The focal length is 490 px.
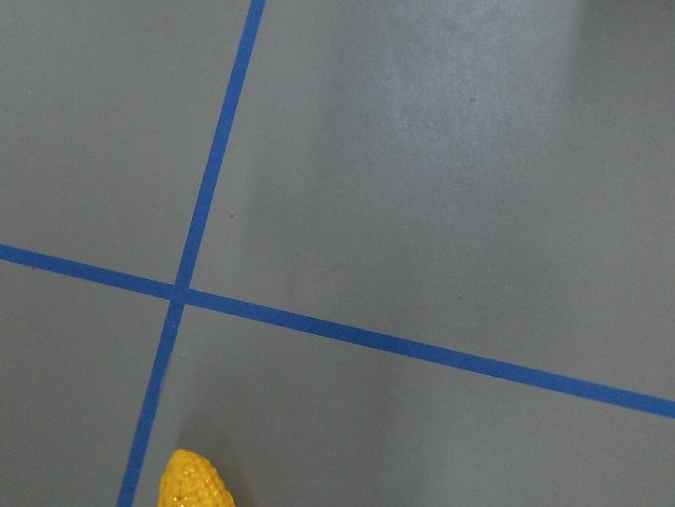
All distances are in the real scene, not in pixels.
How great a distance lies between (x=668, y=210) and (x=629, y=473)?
0.160 metres

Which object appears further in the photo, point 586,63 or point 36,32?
point 36,32

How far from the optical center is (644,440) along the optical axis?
0.943 feet

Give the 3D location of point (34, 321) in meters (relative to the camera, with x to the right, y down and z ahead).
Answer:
(-0.201, 0.046, 0.321)

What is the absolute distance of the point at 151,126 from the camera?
329mm

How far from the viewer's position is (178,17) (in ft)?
1.103

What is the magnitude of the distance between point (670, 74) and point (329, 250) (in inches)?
9.63

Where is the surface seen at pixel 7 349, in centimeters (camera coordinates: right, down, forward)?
(-21.8, 6.4, 32.0)

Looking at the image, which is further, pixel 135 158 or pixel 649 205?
pixel 135 158

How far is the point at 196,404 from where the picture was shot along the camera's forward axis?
1.009 feet

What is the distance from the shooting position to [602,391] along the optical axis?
0.292m

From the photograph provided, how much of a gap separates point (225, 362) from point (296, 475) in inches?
3.24

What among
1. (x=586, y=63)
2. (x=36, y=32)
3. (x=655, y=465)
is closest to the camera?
(x=655, y=465)

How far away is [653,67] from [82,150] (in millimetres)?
380

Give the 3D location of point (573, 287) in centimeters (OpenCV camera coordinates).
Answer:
(14.5, 2.2, 29.9)

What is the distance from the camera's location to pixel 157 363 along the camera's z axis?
12.29 inches

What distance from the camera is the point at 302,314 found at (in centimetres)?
30.9

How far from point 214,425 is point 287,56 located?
245mm

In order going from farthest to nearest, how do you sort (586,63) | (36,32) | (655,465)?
1. (36,32)
2. (586,63)
3. (655,465)

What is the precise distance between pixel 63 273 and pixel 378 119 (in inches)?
9.11

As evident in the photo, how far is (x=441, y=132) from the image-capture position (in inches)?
12.39

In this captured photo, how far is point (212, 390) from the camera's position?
1.010ft
